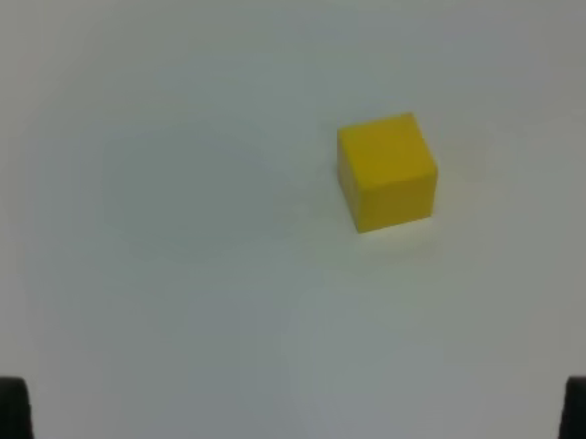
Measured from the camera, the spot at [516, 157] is 42 cm away.
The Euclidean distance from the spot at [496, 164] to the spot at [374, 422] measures 16 cm.
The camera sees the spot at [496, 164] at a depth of 42 cm.
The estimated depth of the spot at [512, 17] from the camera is 50 cm.
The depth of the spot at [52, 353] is 36 cm.
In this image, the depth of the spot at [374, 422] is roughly 33 cm.
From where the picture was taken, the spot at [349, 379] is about 35 cm away.
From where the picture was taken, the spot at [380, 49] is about 48 cm away.
